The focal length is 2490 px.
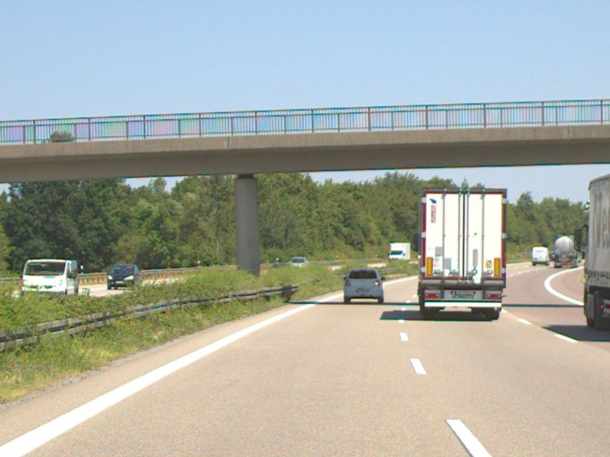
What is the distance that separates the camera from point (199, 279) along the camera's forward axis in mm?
70592

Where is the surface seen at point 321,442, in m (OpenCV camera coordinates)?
(0.15, 1.85, 21.68)

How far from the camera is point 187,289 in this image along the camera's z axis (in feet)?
221

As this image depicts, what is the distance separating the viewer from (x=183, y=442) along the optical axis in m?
21.7

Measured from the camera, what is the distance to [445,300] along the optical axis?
7466cm

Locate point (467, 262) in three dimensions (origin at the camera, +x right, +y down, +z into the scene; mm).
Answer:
(4900, 1023, 74737)

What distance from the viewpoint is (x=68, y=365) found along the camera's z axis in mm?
35037

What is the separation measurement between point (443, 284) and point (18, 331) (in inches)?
1586

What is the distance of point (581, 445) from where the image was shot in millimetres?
21696

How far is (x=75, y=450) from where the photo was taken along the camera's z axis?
20649mm

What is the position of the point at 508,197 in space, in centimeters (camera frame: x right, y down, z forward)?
(610, -93, 7473)

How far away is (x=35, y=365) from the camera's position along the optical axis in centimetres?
3391

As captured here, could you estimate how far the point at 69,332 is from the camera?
137 feet
